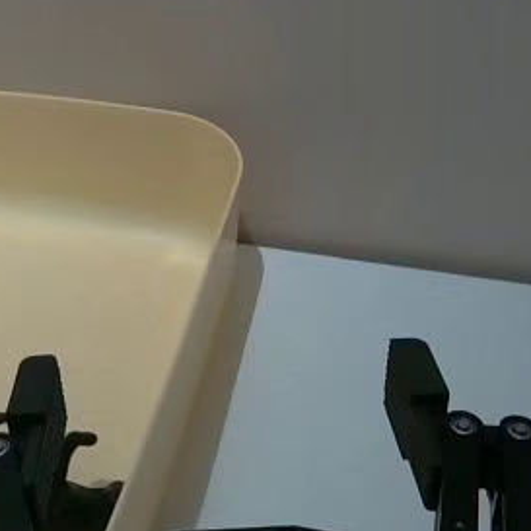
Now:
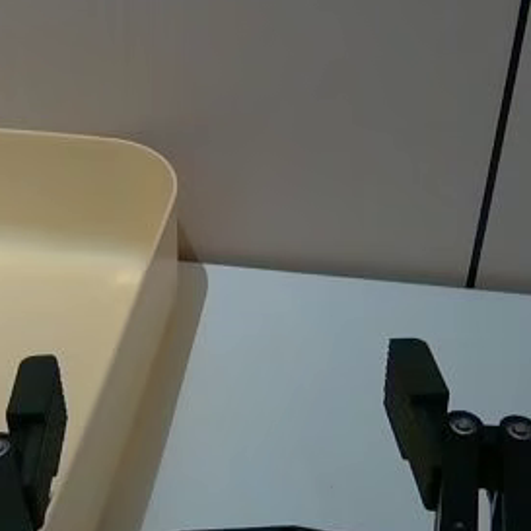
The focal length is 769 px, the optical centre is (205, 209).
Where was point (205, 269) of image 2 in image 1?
[260, 252]
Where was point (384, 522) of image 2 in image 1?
hidden
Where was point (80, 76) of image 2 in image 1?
[143, 46]
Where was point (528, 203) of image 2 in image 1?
out of view
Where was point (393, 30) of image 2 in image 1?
[486, 7]
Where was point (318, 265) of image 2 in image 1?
[379, 254]
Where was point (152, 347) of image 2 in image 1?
[210, 333]
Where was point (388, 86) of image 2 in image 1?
[473, 68]
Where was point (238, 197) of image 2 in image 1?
[300, 179]
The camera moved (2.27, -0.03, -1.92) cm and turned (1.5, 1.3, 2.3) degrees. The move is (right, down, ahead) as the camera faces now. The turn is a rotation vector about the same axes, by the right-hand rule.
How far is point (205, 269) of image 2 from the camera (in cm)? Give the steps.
In image 1: (260, 252)
Lens distortion: small
With the camera's turn undone = (260, 252) rotated by (-1.5, -1.3, -2.3) degrees = (245, 270)
Parallax in x = 245 − 205 = 40 px
Pixels from centre = 245 − 205 = 40 px
Depth = (focal length × move right − pixels from centre × move ahead) / parallax = (769 × 2.27 − 40 × (-1.92)) / 40 = (1745.63 − (-76.8)) / 40 = 1822.43 / 40 = 45.6 cm
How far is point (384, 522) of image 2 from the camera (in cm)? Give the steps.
In image 1: hidden, so can't triangulate
Depth by eye ≈ 33.0 cm
